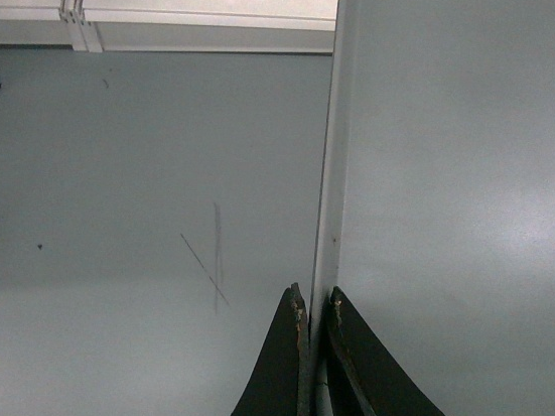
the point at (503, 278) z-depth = 11 centimetres
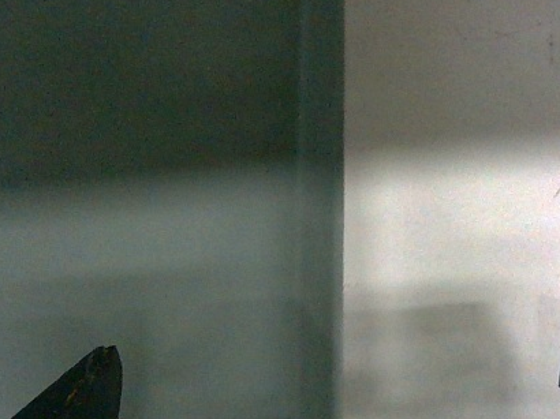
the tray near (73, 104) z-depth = 13 centimetres
